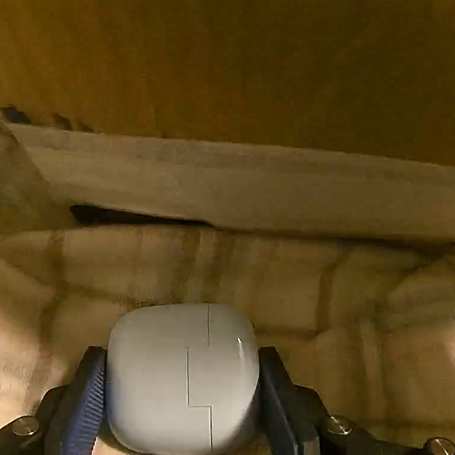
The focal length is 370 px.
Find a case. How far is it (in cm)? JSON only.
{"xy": [184, 380], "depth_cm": 10.3}
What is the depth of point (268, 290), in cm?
12.5
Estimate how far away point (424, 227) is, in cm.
10.1
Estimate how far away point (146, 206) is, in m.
0.111
